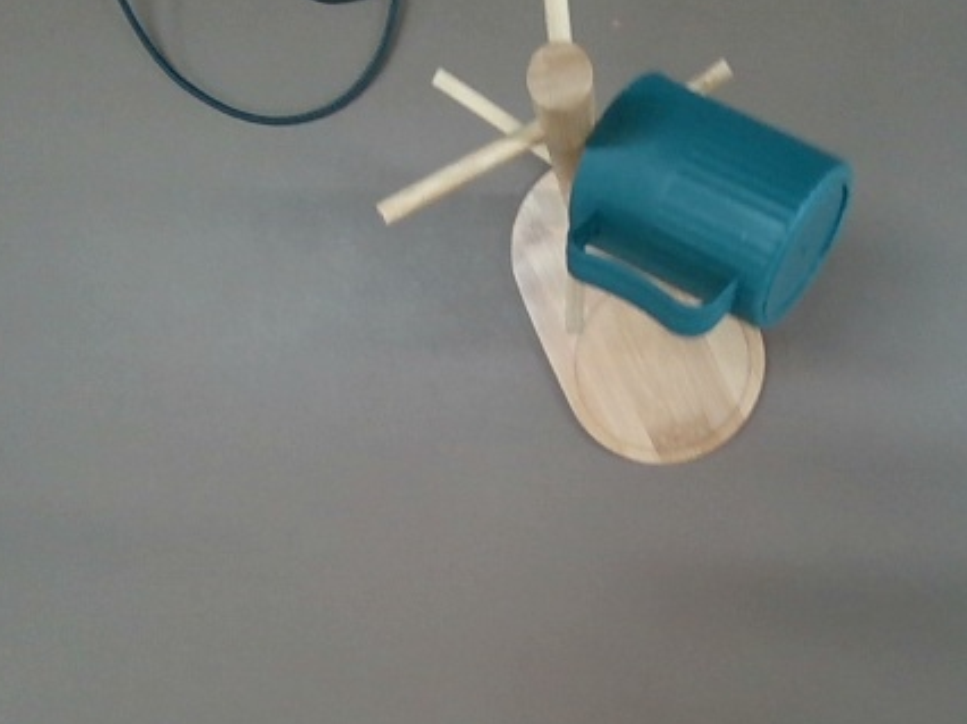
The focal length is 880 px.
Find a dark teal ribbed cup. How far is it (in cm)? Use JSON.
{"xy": [698, 198], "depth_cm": 35.2}
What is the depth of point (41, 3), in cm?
61.9
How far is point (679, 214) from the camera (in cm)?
35.7
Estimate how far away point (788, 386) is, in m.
0.605
